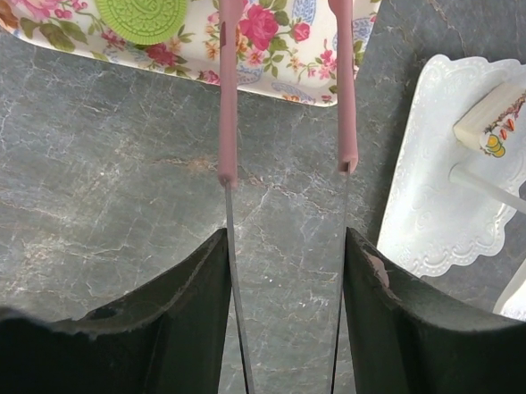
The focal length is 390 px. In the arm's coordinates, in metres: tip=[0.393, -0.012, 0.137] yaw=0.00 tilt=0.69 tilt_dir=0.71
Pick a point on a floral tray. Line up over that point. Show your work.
Floral tray: pixel (38, 3)
Spot straight below the gripper: (181, 143)
Offset right in the picture ≈ -0.059 m
Offset up in the picture ≈ 0.082 m
Picture right, in the arm's axes = (cos(yaw), sin(yaw)) = (cos(0.00), sin(0.00)) = (1.000, 0.000)
Picture up, in the arm's axes = (-sin(yaw), cos(yaw)) = (0.000, 1.000)
Move = offset right × picture right + offset up × picture up = -0.059 × (1.000, 0.000) + 0.082 × (0.000, 1.000) = (-0.059, 0.082) m
Goal = tip + move = (0.393, -0.012) + (-0.059, 0.082) = (0.334, 0.070) m
Distance to move = √((-0.059)² + 0.082²) = 0.101 m
Already lined up (within 0.02 m)? 0.101 ≥ 0.02, so no
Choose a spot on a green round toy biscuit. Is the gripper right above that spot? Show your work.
Green round toy biscuit: pixel (141, 1)
Spot straight below the gripper: (181, 143)
Offset right in the picture ≈ -0.015 m
Offset up in the picture ≈ 0.082 m
Picture right, in the arm's axes = (cos(yaw), sin(yaw)) = (cos(0.00), sin(0.00)) = (1.000, 0.000)
Picture up, in the arm's axes = (-sin(yaw), cos(yaw)) = (0.000, 1.000)
Move = offset right × picture right + offset up × picture up = -0.015 × (1.000, 0.000) + 0.082 × (0.000, 1.000) = (-0.015, 0.082) m
Goal = tip + move = (0.393, -0.012) + (-0.015, 0.082) = (0.378, 0.070) m
Distance to move = √((-0.015)² + 0.082²) = 0.083 m
Lined up (within 0.02 m)? 0.083 ≥ 0.02, so no
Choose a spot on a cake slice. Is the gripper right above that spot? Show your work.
Cake slice: pixel (486, 126)
Spot straight below the gripper: (181, 143)
Offset right in the picture ≈ 0.277 m
Offset up in the picture ≈ -0.025 m, ignoring height (the point only appears above the landing spot because of the viewpoint)
Picture right, in the arm's axes = (cos(yaw), sin(yaw)) = (cos(0.00), sin(0.00)) = (1.000, 0.000)
Picture up, in the arm's axes = (-sin(yaw), cos(yaw)) = (0.000, 1.000)
Move = offset right × picture right + offset up × picture up = 0.277 × (1.000, 0.000) + (-0.025) × (0.000, 1.000) = (0.277, -0.025) m
Goal = tip + move = (0.393, -0.012) + (0.277, -0.025) = (0.670, -0.037) m
Distance to move = √(0.277² + (-0.025)²) = 0.278 m
Lined up (within 0.02 m)? 0.278 ≥ 0.02, so no
